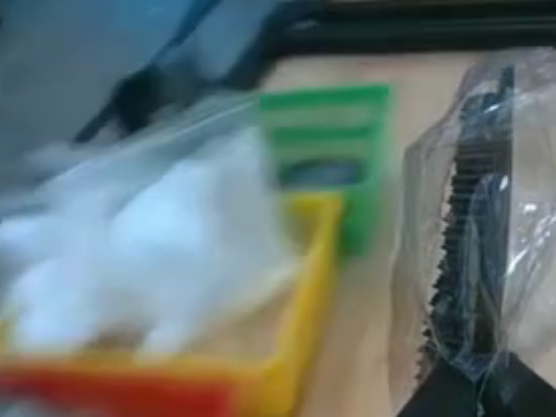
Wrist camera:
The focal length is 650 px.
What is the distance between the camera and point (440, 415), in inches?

Somewhere near 3.0 in.

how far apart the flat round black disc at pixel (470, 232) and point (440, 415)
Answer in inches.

Around 1.4 in.

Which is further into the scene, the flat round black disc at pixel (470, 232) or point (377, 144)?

Point (377, 144), I'd say.

